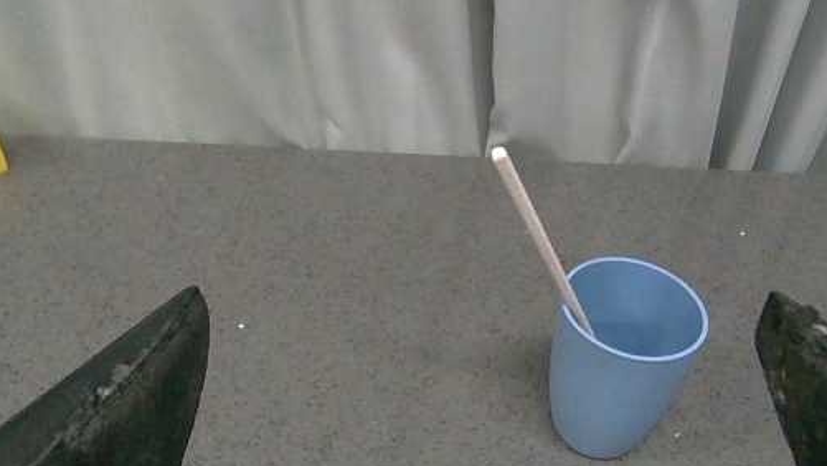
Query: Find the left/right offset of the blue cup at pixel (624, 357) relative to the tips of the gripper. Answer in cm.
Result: right 9.2 cm
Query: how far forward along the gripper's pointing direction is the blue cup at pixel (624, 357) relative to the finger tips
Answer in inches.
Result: 6.4 in
